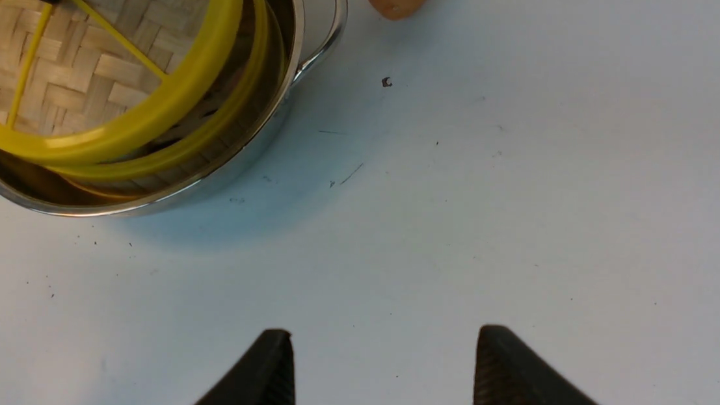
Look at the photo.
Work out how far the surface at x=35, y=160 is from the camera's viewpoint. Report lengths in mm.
Close to 374 millimeters.

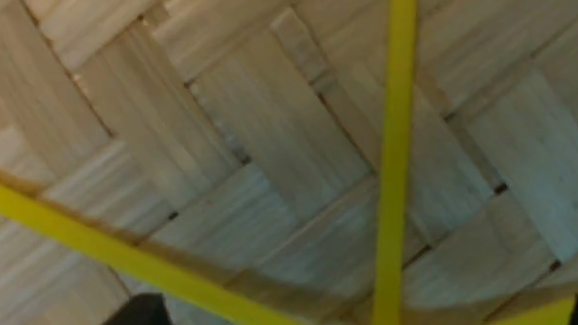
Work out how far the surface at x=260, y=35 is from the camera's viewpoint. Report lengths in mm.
Close to 141 millimeters.

